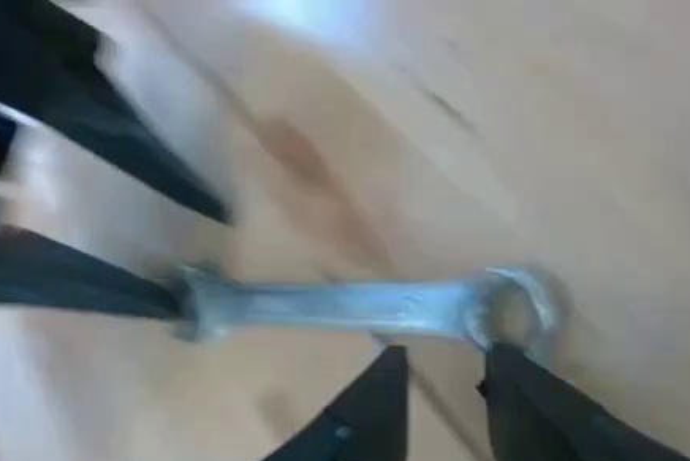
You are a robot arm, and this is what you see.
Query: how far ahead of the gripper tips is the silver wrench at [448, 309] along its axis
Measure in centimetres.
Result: 2.1
